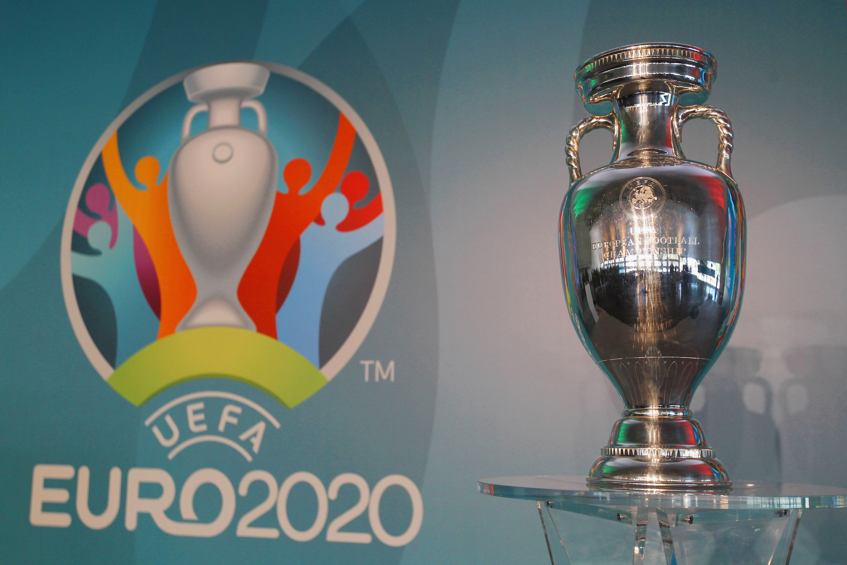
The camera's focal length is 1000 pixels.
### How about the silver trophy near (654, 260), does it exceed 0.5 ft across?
Yes.

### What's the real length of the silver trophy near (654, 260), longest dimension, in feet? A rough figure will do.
Roughly 2 ft.

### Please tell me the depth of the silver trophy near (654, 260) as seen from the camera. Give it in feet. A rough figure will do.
Roughly 4 ft.

